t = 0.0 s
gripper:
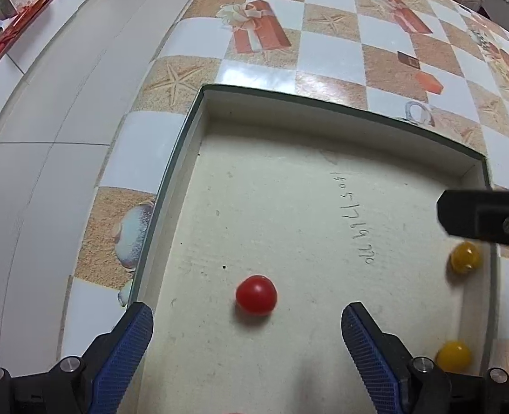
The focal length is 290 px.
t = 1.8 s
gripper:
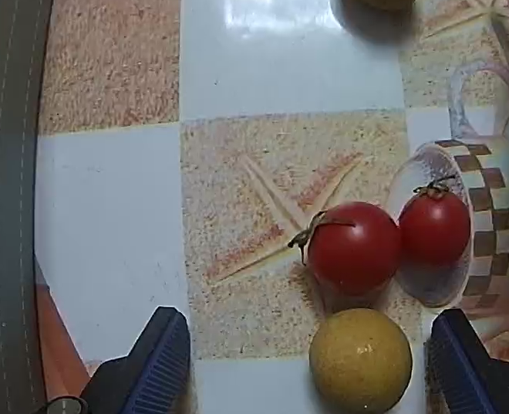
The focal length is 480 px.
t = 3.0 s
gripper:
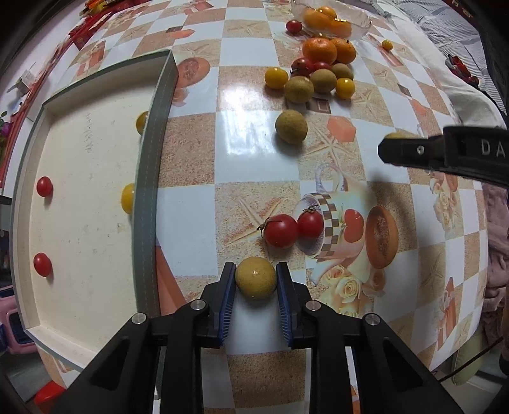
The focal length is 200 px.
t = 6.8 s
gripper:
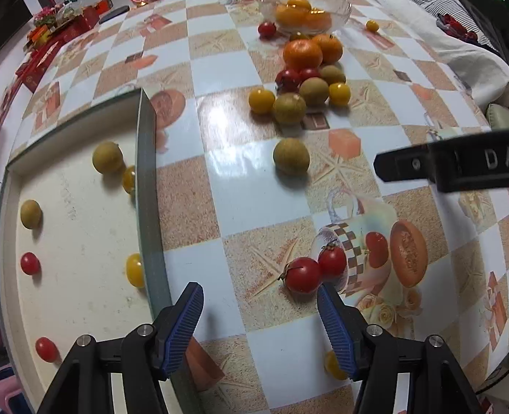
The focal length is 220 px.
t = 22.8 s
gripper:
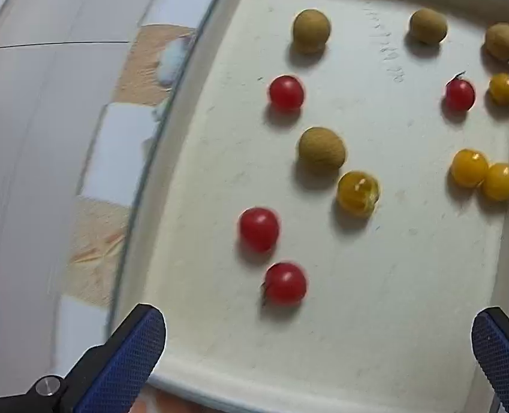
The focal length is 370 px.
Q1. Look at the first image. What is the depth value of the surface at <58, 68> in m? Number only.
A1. 1.045

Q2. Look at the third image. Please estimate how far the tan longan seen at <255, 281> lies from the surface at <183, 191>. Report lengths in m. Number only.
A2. 0.083

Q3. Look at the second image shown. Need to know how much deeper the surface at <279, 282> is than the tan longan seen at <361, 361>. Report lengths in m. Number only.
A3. 0.022

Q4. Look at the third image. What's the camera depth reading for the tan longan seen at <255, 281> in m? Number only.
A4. 0.109

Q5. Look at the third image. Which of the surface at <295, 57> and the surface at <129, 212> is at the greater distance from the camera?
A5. surface at <295, 57>

